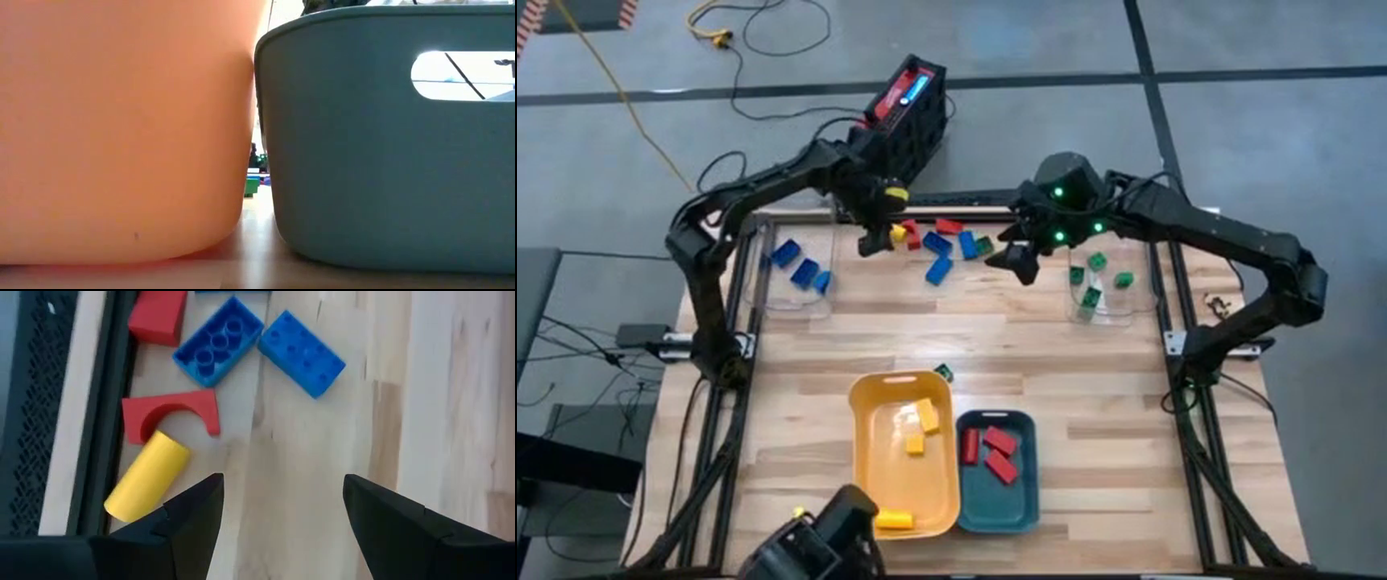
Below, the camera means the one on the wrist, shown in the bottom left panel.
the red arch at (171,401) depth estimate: 0.170 m
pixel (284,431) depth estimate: 0.212 m
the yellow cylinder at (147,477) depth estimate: 0.168 m
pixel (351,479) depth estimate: 0.100 m
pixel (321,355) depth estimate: 0.200 m
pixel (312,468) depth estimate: 0.215 m
